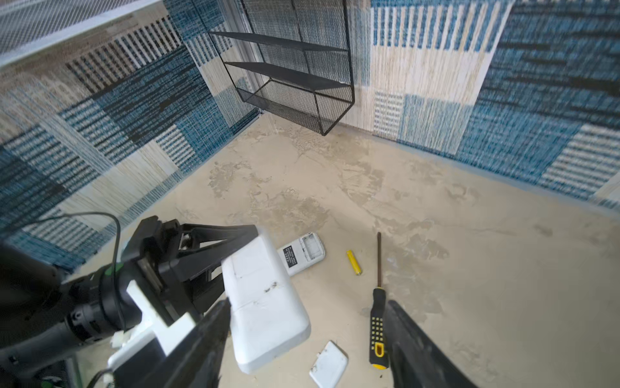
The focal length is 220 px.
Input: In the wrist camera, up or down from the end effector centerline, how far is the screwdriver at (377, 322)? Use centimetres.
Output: down 20.0 centimeters
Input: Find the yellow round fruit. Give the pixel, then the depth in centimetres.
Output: not in the image
